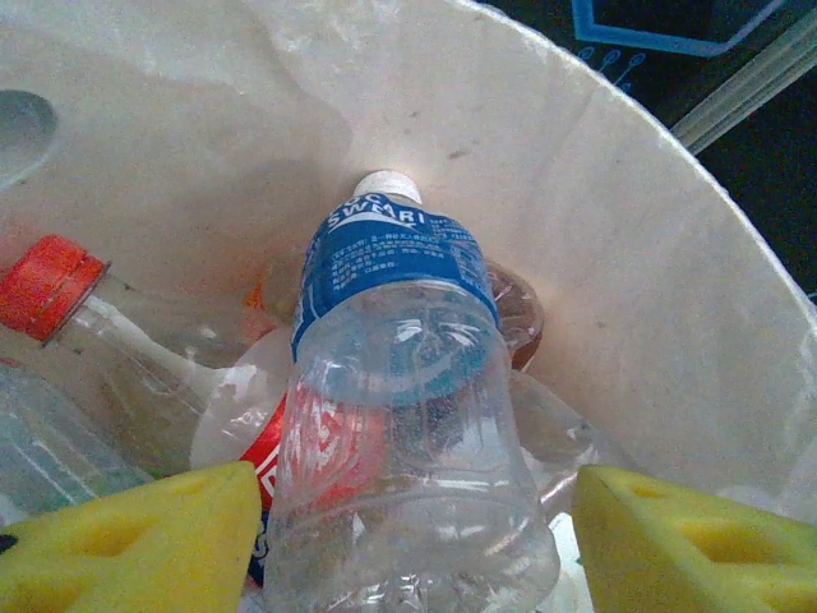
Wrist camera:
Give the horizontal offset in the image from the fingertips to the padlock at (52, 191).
padlock not visible
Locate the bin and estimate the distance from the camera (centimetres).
(614, 217), 17.2 cm
